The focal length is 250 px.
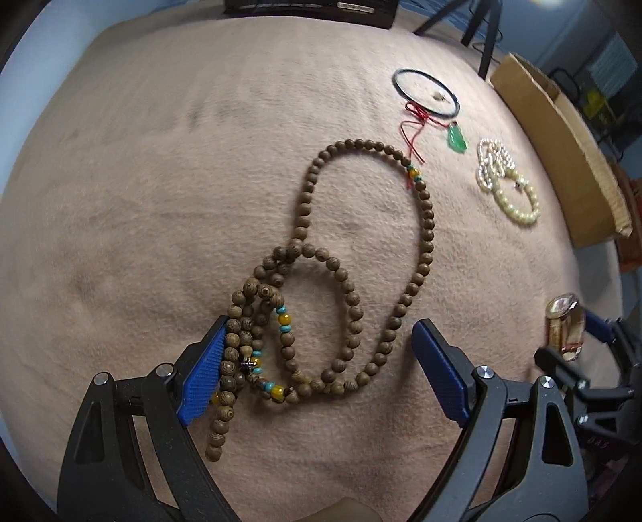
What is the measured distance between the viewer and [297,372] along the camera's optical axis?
0.101 metres

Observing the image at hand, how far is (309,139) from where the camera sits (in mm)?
141

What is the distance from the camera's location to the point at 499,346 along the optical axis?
118 mm

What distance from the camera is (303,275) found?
117mm

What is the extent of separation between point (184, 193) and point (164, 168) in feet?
0.090

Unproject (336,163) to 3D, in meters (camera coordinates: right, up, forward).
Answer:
(0.009, 0.052, 0.137)

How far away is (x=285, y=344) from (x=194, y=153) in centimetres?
12.1

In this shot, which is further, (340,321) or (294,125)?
(294,125)

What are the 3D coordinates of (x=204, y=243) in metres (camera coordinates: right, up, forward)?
(-0.059, 0.005, 0.115)

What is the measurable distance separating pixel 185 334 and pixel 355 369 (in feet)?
0.273

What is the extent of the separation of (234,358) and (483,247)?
0.510ft

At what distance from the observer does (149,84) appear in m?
0.145

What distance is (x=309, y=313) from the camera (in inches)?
4.42

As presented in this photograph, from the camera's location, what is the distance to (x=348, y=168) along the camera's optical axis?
0.137m

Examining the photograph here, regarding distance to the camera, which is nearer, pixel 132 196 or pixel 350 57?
pixel 132 196

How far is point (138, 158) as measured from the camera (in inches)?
4.87

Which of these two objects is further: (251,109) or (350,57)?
(350,57)
